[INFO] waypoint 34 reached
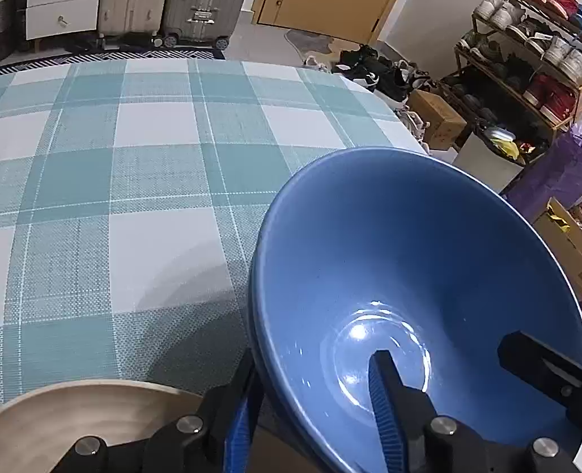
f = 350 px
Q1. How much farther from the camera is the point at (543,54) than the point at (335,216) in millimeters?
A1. 1217 millimeters.

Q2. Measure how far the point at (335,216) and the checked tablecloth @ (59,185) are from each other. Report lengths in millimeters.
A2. 276 millimeters.

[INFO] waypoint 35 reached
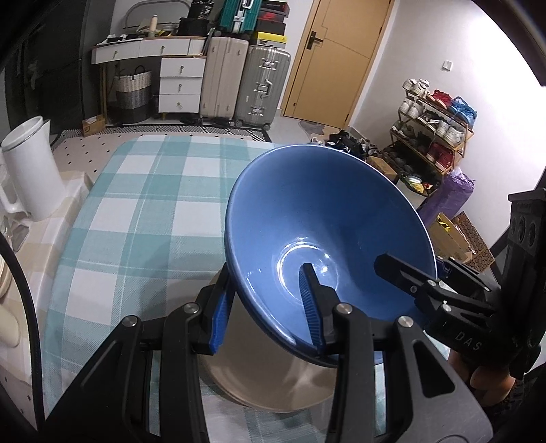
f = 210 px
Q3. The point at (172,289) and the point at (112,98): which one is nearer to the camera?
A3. The point at (172,289).

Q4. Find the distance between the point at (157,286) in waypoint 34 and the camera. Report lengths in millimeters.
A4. 253 millimeters.

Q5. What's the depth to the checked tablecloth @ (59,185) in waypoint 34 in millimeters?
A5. 282 millimeters.

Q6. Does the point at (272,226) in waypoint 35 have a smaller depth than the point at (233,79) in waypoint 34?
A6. Yep.

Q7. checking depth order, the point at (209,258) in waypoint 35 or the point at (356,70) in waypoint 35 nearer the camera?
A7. The point at (209,258) in waypoint 35.

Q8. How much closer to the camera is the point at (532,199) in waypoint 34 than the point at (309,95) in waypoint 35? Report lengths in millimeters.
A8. 1388 millimeters.

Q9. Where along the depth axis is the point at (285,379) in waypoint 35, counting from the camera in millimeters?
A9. 235 millimeters.

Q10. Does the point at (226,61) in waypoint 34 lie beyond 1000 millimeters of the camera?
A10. Nope.

